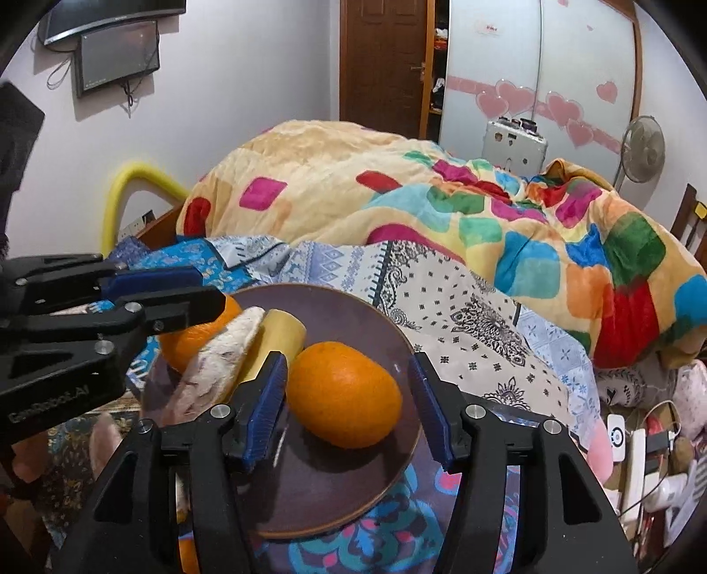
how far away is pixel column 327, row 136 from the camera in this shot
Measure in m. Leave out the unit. 0.65
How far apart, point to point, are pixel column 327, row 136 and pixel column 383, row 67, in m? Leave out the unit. 1.97
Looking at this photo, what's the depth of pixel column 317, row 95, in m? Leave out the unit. 1.95
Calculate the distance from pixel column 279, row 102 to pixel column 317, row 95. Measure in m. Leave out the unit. 0.55
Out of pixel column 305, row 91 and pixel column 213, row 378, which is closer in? pixel column 213, row 378
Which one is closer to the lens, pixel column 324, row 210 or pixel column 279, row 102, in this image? pixel column 324, row 210
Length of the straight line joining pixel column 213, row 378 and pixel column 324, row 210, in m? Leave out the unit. 0.38
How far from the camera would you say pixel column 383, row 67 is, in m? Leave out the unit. 1.77
